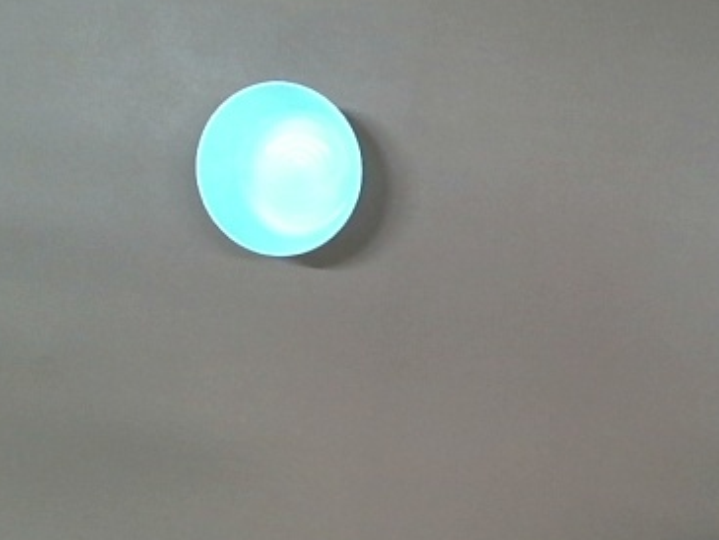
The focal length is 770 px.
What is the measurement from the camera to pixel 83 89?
2.069 ft

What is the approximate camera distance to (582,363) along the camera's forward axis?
1.820 ft

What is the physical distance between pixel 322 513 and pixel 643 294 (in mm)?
306

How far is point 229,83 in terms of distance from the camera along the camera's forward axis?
605mm

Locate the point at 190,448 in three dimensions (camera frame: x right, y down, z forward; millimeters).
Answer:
(-136, 146, 630)

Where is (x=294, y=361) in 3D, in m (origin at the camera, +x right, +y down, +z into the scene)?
(-0.050, 0.073, 0.606)

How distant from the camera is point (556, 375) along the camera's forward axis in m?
0.560

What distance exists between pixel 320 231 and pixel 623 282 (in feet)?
0.747

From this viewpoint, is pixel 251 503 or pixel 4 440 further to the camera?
pixel 4 440

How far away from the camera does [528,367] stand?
56.4 cm

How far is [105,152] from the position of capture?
63.0cm

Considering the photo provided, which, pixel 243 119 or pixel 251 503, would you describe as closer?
pixel 243 119

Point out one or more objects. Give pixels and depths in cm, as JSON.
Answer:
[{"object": "light blue bowl", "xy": [280, 168], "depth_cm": 59.4}]

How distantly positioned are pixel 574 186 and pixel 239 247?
25.9 centimetres

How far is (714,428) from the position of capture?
0.535 meters

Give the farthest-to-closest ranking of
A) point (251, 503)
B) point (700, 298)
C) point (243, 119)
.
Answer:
point (251, 503) > point (243, 119) > point (700, 298)

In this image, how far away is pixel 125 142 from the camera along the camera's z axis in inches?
24.66

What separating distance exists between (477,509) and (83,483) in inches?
12.97
